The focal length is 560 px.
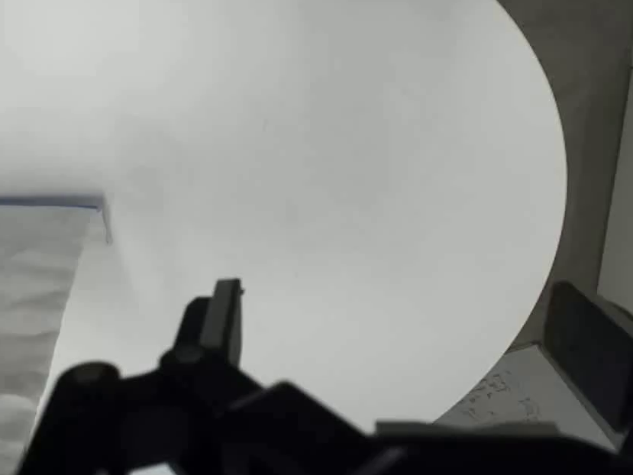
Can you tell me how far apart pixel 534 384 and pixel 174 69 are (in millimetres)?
1752

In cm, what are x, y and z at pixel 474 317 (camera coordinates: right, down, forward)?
(23.4, 11.9, 84.8)

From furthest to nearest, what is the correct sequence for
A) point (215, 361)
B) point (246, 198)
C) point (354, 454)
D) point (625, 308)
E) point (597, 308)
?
point (625, 308), point (246, 198), point (597, 308), point (215, 361), point (354, 454)

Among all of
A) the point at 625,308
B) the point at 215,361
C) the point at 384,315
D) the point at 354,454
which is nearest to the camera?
the point at 354,454

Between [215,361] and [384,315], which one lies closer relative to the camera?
[215,361]

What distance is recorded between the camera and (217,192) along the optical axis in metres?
0.668

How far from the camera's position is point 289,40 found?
59.3cm

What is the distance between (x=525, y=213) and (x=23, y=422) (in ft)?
2.093

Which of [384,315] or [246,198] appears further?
[384,315]

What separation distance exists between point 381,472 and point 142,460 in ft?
0.195

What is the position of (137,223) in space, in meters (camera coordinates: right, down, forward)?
(-0.219, -0.017, 0.671)

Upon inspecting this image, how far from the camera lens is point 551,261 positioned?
0.821 m

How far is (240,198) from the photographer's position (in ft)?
2.219

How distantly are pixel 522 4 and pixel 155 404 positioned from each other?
1.539m

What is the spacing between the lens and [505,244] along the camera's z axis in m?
0.789

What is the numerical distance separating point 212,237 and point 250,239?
4.9cm

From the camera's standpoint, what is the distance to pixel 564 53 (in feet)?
4.930

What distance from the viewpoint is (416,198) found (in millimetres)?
725

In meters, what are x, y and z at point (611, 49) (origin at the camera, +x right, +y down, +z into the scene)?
(0.773, -0.496, 1.520)

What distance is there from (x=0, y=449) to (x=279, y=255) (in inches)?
15.81

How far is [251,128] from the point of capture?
24.76 inches

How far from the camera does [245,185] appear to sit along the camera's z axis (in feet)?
2.193
